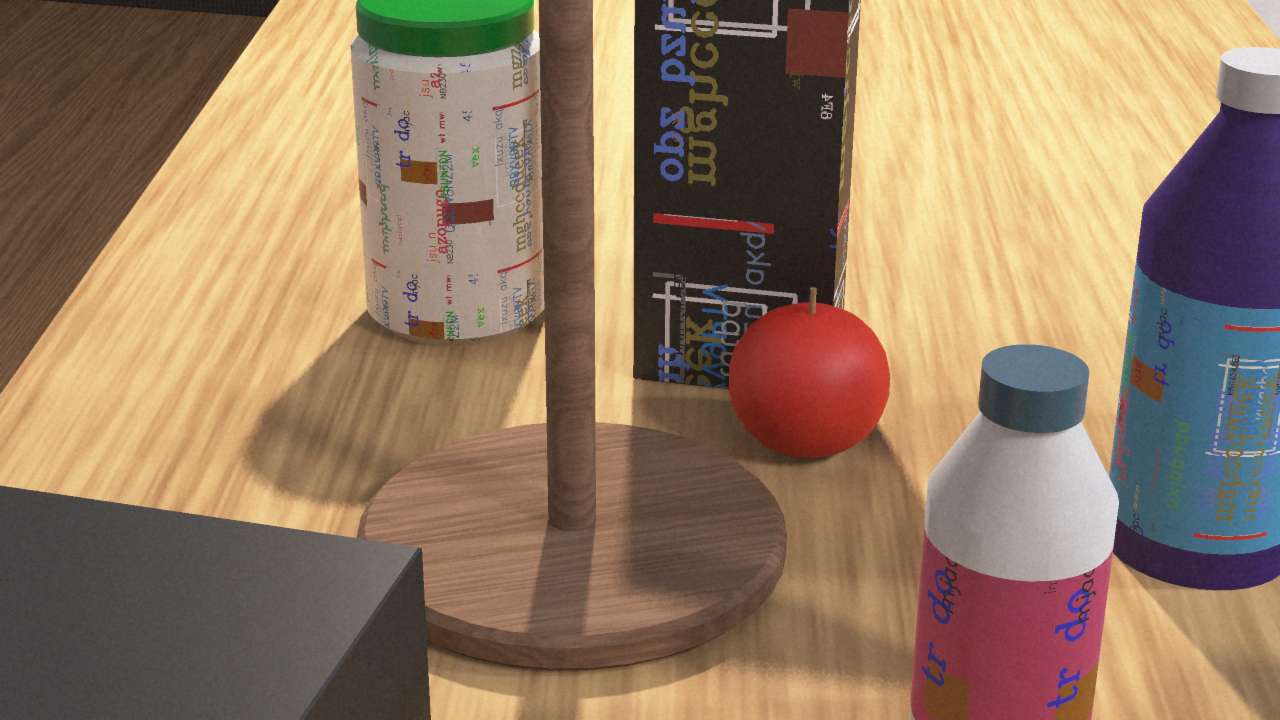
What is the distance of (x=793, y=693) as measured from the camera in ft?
2.12

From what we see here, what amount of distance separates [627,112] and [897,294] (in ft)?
0.94

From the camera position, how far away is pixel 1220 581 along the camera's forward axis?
700 millimetres

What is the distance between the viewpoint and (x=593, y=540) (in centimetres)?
70.3

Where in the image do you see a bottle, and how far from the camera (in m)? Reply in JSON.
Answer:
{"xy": [1016, 551], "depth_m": 0.556}

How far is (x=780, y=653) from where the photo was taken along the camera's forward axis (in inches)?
26.20

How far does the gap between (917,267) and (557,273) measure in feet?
1.09

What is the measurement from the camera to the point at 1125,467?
706 mm

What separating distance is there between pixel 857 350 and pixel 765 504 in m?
0.07

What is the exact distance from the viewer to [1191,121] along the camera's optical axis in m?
1.15

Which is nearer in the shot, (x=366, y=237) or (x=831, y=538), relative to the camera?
(x=831, y=538)

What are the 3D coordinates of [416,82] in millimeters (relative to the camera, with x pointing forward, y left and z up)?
(817, 92, 114)

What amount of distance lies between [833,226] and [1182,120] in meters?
0.43

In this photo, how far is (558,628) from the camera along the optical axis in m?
0.65

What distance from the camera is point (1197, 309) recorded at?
0.66 meters

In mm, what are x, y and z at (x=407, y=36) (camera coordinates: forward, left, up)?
(813, 95, 133)

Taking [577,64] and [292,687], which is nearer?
[292,687]

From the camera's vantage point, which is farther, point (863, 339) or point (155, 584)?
point (863, 339)
